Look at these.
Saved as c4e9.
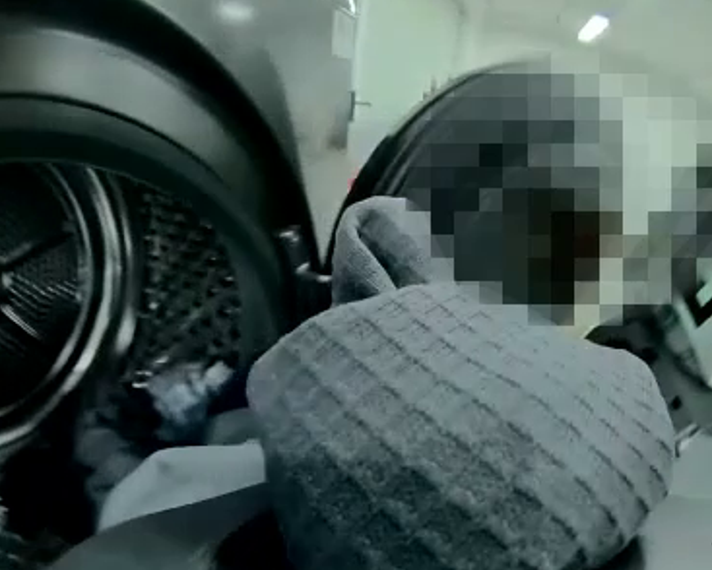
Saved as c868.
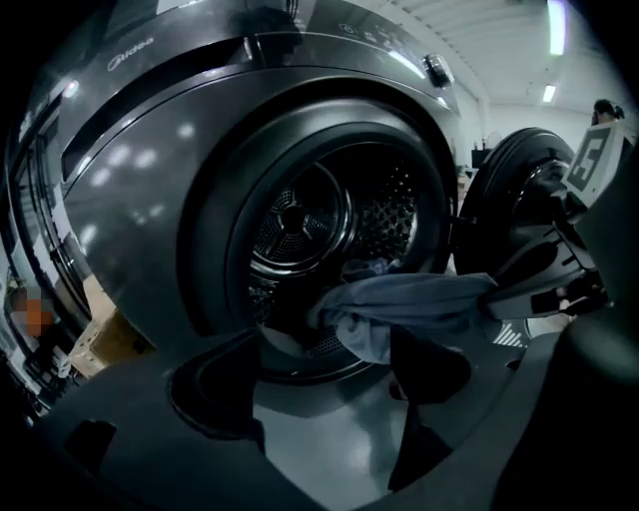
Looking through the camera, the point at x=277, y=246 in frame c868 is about 0.614 m away.
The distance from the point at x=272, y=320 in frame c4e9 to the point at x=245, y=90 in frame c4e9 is 0.177 m.
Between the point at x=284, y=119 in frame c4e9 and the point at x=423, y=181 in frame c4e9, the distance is 0.104 m.
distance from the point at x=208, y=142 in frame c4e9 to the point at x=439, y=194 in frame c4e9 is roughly 0.159 m
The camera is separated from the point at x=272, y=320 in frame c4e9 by 0.258 m.
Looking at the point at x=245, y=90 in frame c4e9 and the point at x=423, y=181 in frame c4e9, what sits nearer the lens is the point at x=245, y=90 in frame c4e9.
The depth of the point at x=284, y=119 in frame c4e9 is 0.174 m.
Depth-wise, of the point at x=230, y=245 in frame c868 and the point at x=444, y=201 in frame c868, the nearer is the point at x=230, y=245 in frame c868.
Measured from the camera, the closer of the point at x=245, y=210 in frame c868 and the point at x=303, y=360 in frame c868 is the point at x=245, y=210 in frame c868.
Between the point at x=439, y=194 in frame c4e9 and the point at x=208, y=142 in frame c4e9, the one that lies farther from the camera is the point at x=439, y=194 in frame c4e9.
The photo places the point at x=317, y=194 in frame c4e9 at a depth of 0.238 m.
